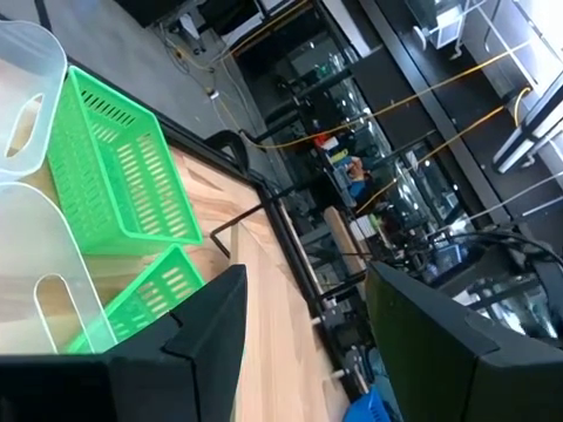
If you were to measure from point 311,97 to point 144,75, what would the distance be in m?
2.143

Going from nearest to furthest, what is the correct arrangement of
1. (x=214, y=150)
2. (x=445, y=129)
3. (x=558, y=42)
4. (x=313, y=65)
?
(x=214, y=150), (x=558, y=42), (x=445, y=129), (x=313, y=65)

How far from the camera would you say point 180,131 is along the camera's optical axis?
1.868 feet

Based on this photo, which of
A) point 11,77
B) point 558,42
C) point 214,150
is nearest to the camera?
point 11,77

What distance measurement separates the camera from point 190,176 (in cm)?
55.7

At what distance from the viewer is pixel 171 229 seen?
1.196 feet

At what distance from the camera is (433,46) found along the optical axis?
4.098 metres

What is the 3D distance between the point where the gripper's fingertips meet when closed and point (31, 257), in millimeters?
223

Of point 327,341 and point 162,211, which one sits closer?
point 162,211

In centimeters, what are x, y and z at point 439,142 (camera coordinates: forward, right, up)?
(397.5, 163.0, 71.0)

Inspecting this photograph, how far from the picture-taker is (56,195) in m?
0.295

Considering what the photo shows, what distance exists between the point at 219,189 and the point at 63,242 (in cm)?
37.5

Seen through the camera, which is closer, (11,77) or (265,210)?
(11,77)

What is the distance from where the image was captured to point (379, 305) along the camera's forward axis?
95 millimetres

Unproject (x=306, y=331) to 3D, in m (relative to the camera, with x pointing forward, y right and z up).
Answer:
(0.555, 0.036, -0.176)

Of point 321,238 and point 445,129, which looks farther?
point 445,129

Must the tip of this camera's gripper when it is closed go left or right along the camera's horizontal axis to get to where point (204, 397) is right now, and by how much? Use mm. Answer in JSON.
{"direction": "left", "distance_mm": 20}

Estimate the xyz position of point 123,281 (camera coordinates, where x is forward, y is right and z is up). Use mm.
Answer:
(319, -135, -61)

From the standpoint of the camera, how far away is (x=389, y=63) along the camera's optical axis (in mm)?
4216

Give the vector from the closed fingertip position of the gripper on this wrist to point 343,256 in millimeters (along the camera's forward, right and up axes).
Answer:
(2007, 332, -231)

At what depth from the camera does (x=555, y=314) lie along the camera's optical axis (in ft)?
1.685

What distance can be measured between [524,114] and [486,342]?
4526mm

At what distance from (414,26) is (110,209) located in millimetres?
4654

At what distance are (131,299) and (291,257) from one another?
528 millimetres

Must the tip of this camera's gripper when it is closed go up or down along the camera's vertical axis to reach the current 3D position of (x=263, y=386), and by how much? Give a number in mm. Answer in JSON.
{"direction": "down", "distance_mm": 146}

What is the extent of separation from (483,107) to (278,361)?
166.84 inches

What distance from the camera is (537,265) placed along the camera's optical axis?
636 mm
